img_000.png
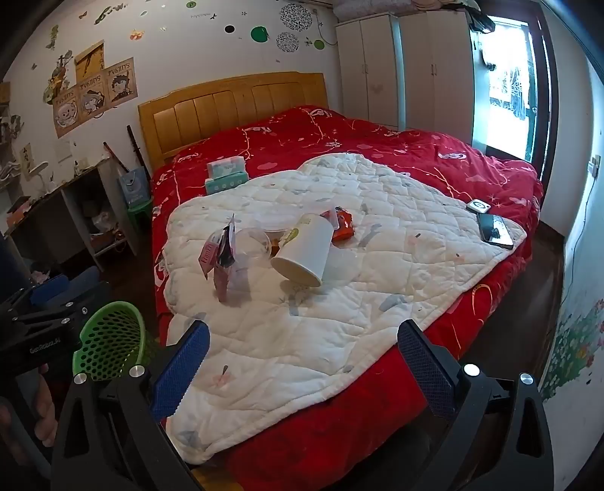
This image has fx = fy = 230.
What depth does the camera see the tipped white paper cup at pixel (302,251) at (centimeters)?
Approx. 28.9cm.

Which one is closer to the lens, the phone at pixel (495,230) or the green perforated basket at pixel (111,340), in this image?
The phone.

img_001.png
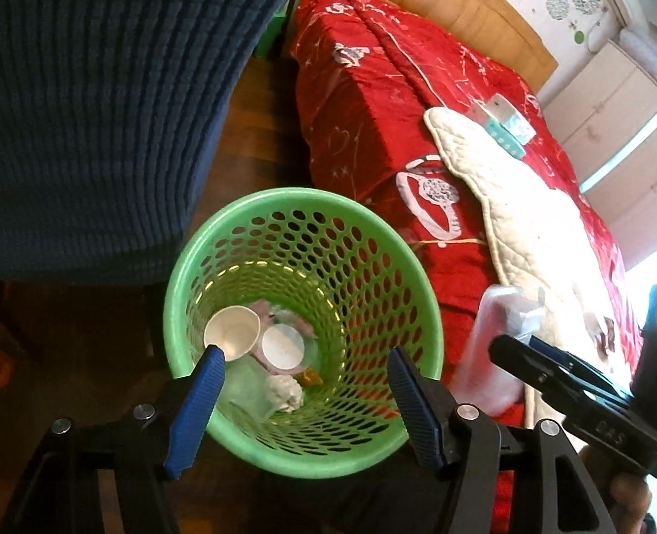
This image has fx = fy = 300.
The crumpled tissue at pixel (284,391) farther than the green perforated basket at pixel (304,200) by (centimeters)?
Approx. 9.2cm.

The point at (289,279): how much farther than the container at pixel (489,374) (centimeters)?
Approx. 27.6cm.

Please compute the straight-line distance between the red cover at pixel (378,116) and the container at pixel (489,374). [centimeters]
Approx. 49.6cm.

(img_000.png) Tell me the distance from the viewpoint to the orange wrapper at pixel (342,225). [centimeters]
Approx. 41.1cm.

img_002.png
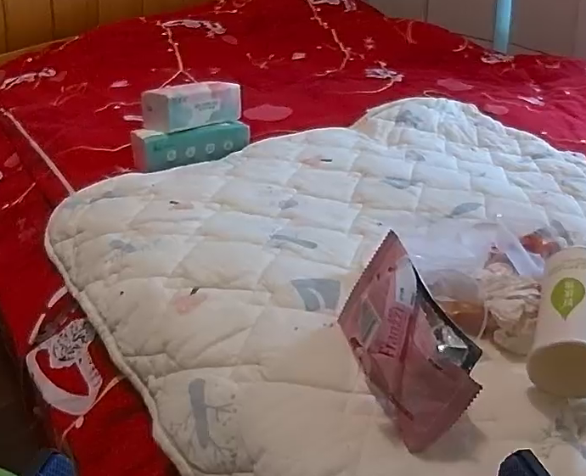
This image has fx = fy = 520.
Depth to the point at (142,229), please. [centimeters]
Approx. 52.0cm.

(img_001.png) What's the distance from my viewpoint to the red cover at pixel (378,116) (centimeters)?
Approx. 52.4cm.

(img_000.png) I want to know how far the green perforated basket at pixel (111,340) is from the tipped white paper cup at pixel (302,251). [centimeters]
Approx. 60.6cm.

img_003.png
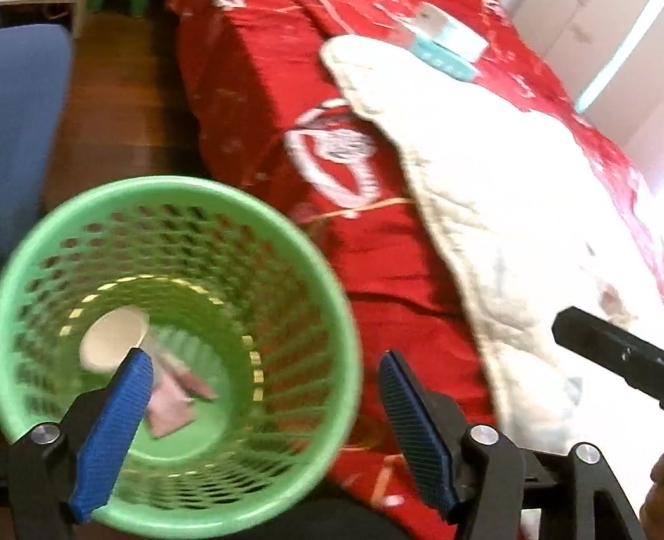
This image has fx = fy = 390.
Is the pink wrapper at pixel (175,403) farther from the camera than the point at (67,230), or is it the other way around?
The pink wrapper at pixel (175,403).

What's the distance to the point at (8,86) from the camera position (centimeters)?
Approx. 28.1cm.

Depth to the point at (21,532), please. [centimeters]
Approx. 3.8cm.

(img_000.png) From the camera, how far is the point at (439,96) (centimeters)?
Approx. 130.2cm.

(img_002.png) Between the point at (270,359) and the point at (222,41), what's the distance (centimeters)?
Approx. 143.5cm.

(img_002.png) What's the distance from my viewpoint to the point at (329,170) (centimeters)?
Approx. 66.2cm.

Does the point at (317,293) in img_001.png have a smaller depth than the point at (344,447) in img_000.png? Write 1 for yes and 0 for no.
0

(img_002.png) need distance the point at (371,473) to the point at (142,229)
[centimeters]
Approx. 35.1cm.

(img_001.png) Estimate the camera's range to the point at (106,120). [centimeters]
Approx. 10.2cm.

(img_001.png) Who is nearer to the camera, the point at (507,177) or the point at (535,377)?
The point at (535,377).

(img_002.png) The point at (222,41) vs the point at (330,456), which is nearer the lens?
The point at (330,456).

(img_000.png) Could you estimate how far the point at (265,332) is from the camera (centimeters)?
Approx. 27.2cm.

